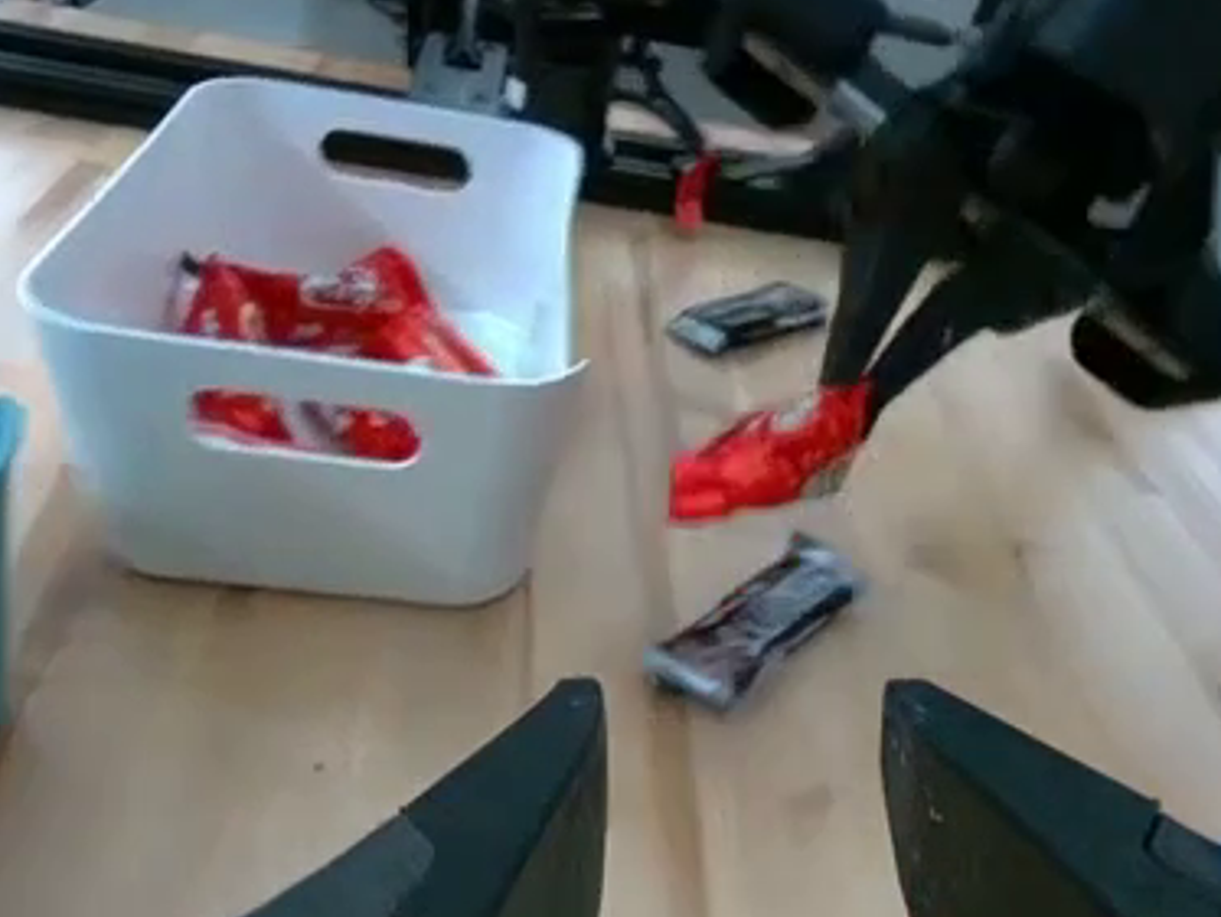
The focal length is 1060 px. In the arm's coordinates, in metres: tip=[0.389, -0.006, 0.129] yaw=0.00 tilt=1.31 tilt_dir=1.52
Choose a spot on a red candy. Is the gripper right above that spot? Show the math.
Red candy: at (768, 465)
Going straight down, the gripper lands: below the picture
Gap right in the picture ≈ 0.027 m
Gap up in the picture ≈ 0.139 m
Picture right, in the arm's axes = (cos(yaw), sin(yaw)) = (cos(0.00), sin(0.00)) = (1.000, 0.000)
Picture up, in the arm's axes = (-sin(yaw), cos(yaw)) = (0.000, 1.000)
Move = gap right × picture right + gap up × picture up = 0.027 × (1.000, 0.000) + 0.139 × (0.000, 1.000) = (0.027, 0.139) m
Goal = tip + move = (0.389, -0.006) + (0.027, 0.139) = (0.416, 0.133) m
Distance to move = √(0.027² + 0.139²) = 0.142 m
Lined up (within 0.02 m)? 0.142 ≥ 0.02, so no
